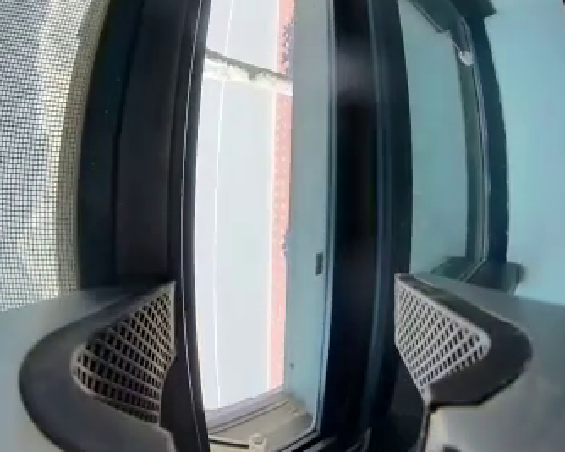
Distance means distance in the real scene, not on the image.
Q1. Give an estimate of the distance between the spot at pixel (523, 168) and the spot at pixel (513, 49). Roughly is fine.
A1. That's roughly 42 cm.

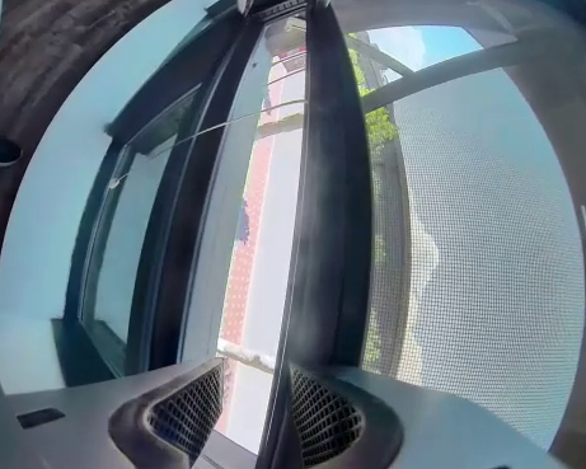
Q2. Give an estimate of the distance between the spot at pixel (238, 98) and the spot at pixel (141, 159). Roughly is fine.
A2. That's roughly 80 cm.

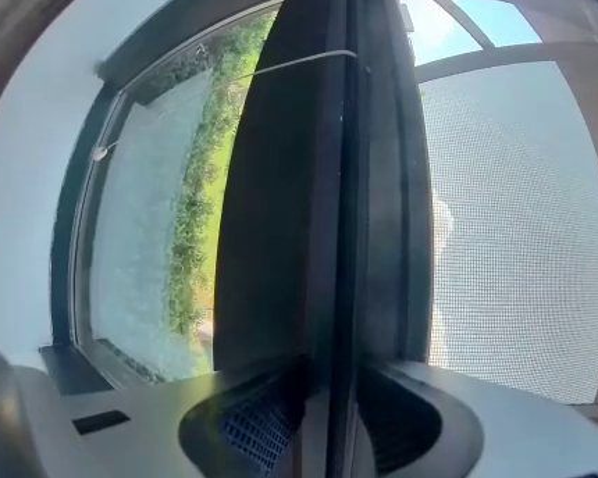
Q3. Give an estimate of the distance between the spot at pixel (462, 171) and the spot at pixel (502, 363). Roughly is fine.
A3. That's roughly 37 cm.

